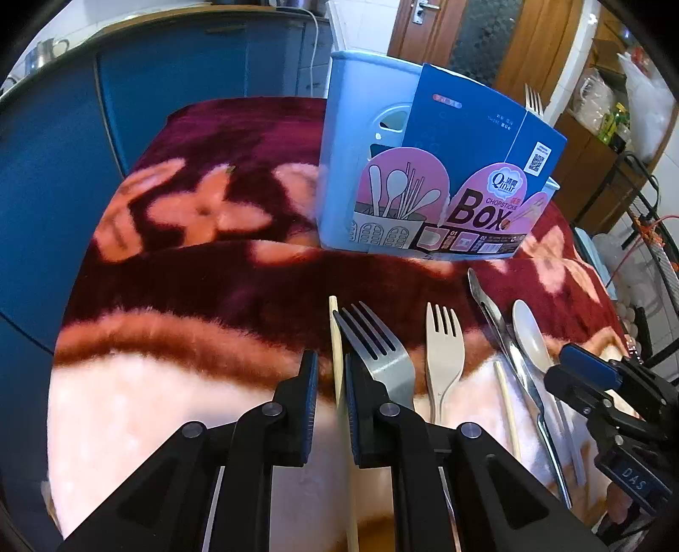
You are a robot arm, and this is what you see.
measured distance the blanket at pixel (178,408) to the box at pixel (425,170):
17.0 centimetres
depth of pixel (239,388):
11.1 centimetres
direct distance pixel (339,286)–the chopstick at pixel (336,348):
3.9 centimetres
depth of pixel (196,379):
10.9 centimetres
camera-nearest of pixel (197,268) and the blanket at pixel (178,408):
the blanket at pixel (178,408)
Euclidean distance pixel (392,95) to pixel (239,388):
15.4 centimetres
